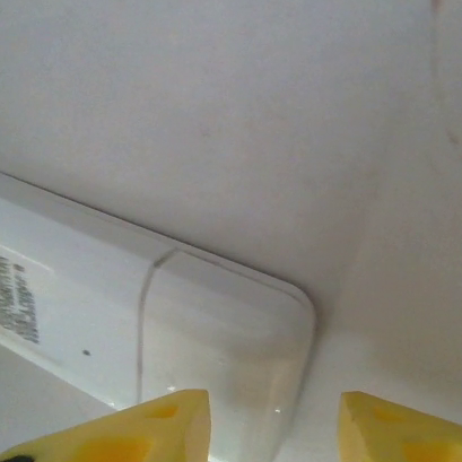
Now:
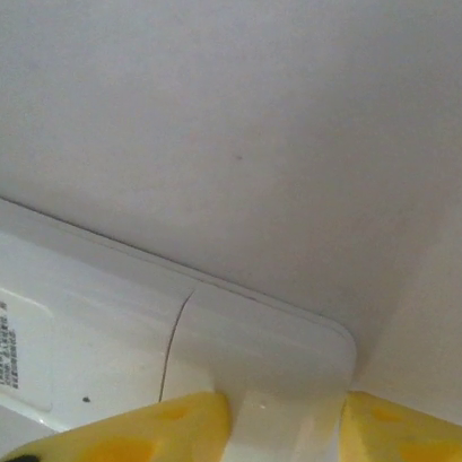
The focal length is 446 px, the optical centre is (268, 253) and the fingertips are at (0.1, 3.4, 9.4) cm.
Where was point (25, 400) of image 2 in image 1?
[43, 354]
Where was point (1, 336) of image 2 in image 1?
[23, 296]
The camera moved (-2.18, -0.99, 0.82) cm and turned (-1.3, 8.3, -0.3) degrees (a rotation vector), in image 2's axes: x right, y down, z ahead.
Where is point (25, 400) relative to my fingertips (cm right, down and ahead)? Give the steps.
Same point in image 1: (43, 354)
Lens distortion: small
With the camera's turn undone = (43, 354) rotated by (1.3, -8.3, 0.3) degrees = (-44, 351)
Shift in x = -44 - 25 = -69 px
Pixels from centre = -44 - 268 = -312 px
Depth = (focal length × move right - pixels from centre × move ahead) / shift = (446 × (-2.18) - (-312) × 0.82) / (-69) = (-972.28 - (-255.84)) / (-69) = -716.44 / (-69) = 10.4 cm
Right of the camera ≈ -5.8 cm
Down from the camera ≈ 3.5 cm
Offset = (right, down, depth) - fingertips = (-5.8, 3.5, 10.4) - (0.1, 3.4, 9.4) = (-5.9, 0.1, 1.0) cm
Between the fingers? no
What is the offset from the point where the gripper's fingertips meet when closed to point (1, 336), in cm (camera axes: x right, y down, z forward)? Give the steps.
Same point in image 1: (23, 296)
Lens distortion: small
With the camera's turn undone = (23, 296) rotated by (1.3, -8.3, 0.3) degrees = (-69, 288)
Shift in x = -69 - 1 = -70 px
Pixels from centre = -69 - 268 = -337 px
Depth = (focal length × move right - pixels from centre × move ahead) / shift = (446 × (-2.18) - (-337) × 0.82) / (-70) = (-972.28 - (-276.34)) / (-70) = -695.94 / (-70) = 9.9 cm
Right of the camera = (x - centre x) × depth / focal length = (1 - 268) × 9.9 / 446 = -5.9 cm
Down from the camera = (y - centre y) × depth / focal length = (336 - 253) × 9.9 / 446 = 1.8 cm
Offset = (right, down, depth) - fingertips = (-5.9, 1.8, 9.9) - (0.1, 3.4, 9.4) = (-6.0, -1.6, 0.5) cm
Between the fingers? no
